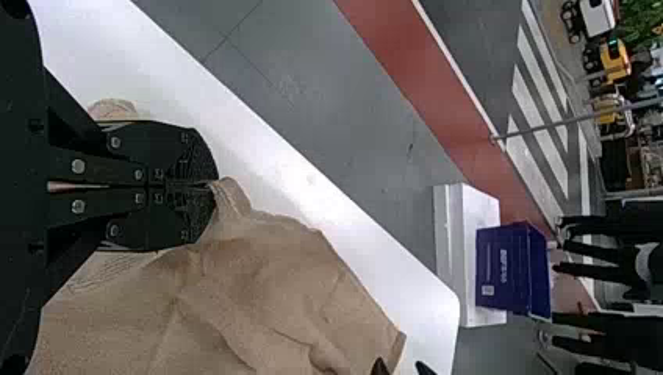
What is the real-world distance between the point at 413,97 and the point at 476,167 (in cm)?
98.0

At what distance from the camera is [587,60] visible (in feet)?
23.566

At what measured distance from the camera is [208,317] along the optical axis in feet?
1.193

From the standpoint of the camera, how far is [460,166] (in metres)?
2.705

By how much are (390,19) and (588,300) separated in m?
5.066

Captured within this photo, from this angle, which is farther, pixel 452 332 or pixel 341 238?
pixel 452 332

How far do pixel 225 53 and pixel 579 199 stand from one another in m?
6.061

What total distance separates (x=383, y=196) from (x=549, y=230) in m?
3.252

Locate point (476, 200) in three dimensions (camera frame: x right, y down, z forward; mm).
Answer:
(986, 100, 2307)

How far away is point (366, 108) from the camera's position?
1974mm

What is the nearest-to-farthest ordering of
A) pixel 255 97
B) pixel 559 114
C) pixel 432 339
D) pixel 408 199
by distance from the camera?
pixel 432 339, pixel 255 97, pixel 408 199, pixel 559 114

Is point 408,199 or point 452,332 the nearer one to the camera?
point 452,332

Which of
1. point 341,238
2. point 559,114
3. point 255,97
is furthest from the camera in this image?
point 559,114

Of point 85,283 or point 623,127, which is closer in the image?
point 85,283

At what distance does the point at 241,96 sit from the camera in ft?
4.613

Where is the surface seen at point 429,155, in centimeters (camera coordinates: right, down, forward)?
(68.5, -21.6, 238.1)

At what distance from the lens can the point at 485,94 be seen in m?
3.346

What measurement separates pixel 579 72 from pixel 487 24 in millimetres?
4685

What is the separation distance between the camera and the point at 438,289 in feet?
2.384

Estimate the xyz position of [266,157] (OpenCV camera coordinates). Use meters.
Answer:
(-0.092, -0.041, 0.482)

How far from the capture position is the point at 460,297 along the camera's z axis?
2085 mm

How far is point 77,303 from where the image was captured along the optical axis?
0.954ft

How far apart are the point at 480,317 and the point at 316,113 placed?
1.646 meters
